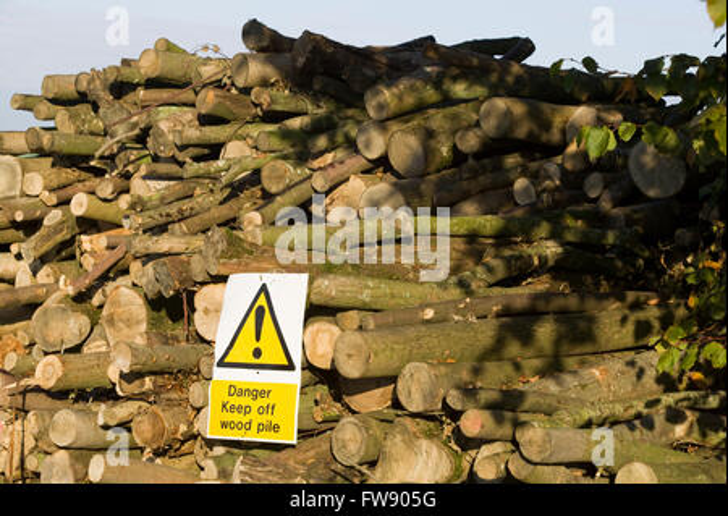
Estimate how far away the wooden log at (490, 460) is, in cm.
643.4
